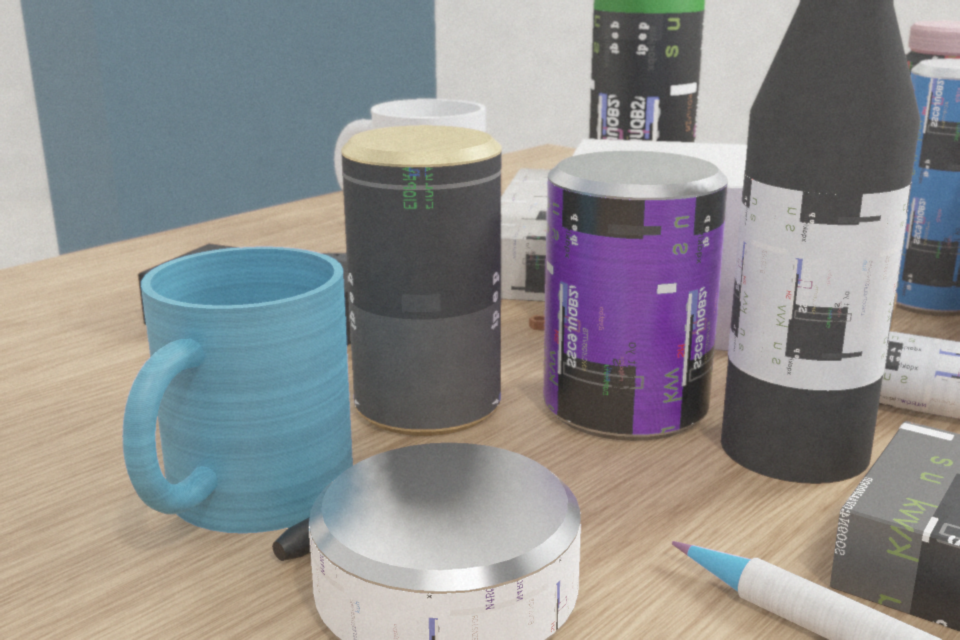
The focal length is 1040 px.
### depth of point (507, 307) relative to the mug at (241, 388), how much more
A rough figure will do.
0.24 metres

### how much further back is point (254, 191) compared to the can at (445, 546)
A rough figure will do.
1.86 metres

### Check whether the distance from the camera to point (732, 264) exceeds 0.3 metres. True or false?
True

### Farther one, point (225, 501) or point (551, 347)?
Point (551, 347)

